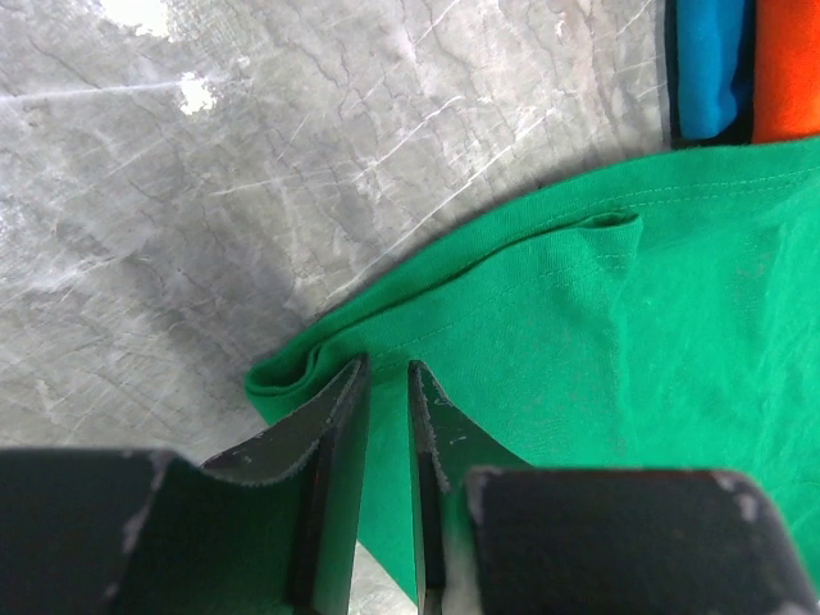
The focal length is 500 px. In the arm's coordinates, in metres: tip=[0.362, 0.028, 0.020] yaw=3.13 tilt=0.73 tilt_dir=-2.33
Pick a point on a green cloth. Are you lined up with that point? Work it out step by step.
Green cloth: at (622, 319)
Going straight down, the gripper lands at: (382, 365)
Gap right in the picture ≈ 0.104 m
Gap up in the picture ≈ -0.004 m
Picture right, in the arm's axes = (cos(yaw), sin(yaw)) = (cos(3.13), sin(3.13)) = (-1.000, 0.012)
Picture up, in the arm's axes = (-sin(yaw), cos(yaw)) = (-0.012, -1.000)
Move = gap right · picture right + gap up · picture up = 0.104 · (-1.000, 0.012) + (-0.004) · (-0.012, -1.000) = (-0.104, 0.005) m
Goal = tip + move = (0.362, 0.028) + (-0.104, 0.005) = (0.258, 0.033) m
Distance to move = √((-0.104)² + 0.005²) = 0.104 m
Lined up (within 0.02 m)? 0.104 ≥ 0.02, so no
